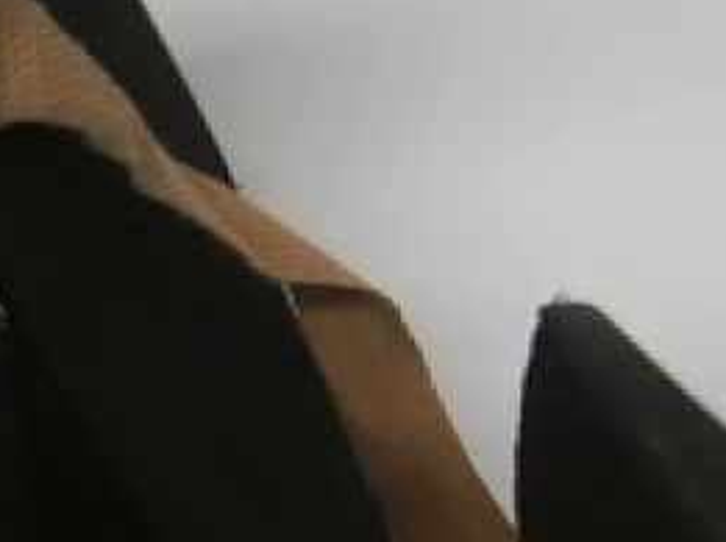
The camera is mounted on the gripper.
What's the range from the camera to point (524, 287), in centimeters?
The camera is 40.1 cm from point (524, 287).
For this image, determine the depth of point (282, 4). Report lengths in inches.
About 16.5 in from the camera.
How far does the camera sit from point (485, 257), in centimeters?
Estimated at 40.2 cm.
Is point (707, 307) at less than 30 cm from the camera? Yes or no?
No
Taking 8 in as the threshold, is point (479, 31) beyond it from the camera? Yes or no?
Yes
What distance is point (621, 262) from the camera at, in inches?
15.9 in, roughly.
